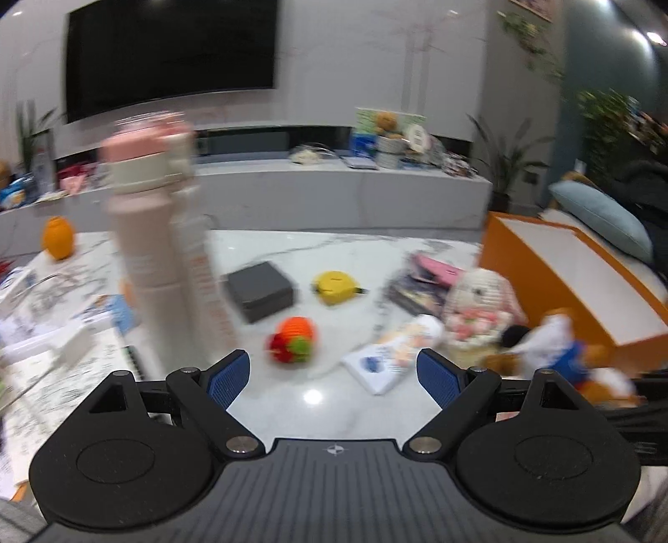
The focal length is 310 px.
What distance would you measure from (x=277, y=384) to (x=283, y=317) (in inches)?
3.92

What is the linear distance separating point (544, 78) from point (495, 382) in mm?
2266

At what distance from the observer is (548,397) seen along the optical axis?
0.245ft

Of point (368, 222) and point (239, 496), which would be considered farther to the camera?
point (368, 222)

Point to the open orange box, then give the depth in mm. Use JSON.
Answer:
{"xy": [497, 251], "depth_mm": 424}

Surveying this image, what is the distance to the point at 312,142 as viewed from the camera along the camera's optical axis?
1.497 m

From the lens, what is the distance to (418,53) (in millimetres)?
1256

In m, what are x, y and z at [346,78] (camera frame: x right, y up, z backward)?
(0.050, 0.981, -1.297)

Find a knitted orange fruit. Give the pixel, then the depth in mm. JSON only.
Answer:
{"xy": [292, 334], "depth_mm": 298}

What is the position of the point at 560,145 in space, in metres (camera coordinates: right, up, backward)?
(1.576, 0.939, -1.614)

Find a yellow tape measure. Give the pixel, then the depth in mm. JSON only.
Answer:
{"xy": [334, 286], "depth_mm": 401}

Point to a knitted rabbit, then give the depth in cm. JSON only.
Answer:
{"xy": [480, 301], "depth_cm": 29.5}

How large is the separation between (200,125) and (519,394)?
1.618 m

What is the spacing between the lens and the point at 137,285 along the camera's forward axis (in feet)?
0.633

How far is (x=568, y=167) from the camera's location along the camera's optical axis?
1.690m

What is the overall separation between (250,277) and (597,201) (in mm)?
959

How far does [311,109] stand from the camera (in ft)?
4.469

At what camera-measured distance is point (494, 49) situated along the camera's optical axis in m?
1.258

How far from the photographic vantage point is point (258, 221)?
4.563ft

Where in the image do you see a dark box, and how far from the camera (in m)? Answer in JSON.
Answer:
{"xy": [259, 290], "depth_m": 0.362}

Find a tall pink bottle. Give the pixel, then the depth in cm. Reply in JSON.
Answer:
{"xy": [159, 259], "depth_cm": 18.8}

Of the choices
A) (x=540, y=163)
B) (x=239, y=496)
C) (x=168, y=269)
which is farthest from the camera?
(x=540, y=163)

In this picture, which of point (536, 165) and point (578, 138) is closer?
point (536, 165)
